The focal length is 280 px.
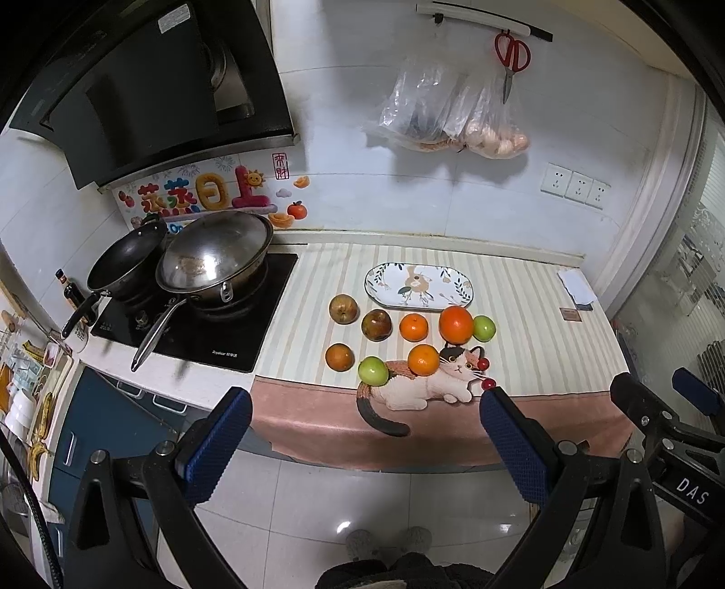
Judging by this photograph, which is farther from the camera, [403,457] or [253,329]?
[253,329]

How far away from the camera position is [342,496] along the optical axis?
0.968 m

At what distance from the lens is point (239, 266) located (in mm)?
543

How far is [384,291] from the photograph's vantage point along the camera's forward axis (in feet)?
2.257

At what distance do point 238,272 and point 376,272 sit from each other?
1.130ft

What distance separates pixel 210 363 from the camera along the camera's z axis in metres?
0.548

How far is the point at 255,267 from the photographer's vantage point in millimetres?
586

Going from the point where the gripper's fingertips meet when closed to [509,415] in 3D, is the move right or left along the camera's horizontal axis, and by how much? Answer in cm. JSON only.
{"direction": "right", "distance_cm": 5.2}

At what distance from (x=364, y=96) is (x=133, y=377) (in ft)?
2.927

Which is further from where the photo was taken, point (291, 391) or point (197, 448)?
point (291, 391)

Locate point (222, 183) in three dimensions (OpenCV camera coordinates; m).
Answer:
(-0.428, -0.371, 0.699)

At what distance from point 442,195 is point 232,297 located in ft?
1.962

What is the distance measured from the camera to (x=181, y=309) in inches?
25.75

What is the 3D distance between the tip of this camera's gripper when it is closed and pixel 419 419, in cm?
40.0

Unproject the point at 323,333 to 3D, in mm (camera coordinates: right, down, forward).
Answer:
(-92, 58, 612)

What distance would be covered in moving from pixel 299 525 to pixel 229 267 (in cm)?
104.6

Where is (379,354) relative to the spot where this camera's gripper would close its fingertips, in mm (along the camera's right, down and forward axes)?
(29, 63, 444)

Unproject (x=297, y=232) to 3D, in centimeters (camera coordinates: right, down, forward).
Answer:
(-20.9, -23.0, 81.6)

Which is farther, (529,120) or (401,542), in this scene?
(401,542)

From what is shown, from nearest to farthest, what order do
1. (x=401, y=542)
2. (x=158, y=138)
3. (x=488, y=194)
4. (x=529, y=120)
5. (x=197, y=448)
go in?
1. (x=197, y=448)
2. (x=158, y=138)
3. (x=529, y=120)
4. (x=488, y=194)
5. (x=401, y=542)

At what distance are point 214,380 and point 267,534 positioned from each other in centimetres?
86.0

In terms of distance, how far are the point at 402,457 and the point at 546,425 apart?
31.1 centimetres

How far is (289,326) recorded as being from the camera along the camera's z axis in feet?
2.054

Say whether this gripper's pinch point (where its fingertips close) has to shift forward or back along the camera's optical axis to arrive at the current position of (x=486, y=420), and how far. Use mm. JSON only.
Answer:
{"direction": "back", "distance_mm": 31}

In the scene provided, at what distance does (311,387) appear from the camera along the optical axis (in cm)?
52.2

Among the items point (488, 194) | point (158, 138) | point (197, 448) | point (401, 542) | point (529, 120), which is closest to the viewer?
point (197, 448)

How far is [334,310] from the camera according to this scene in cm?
59.8
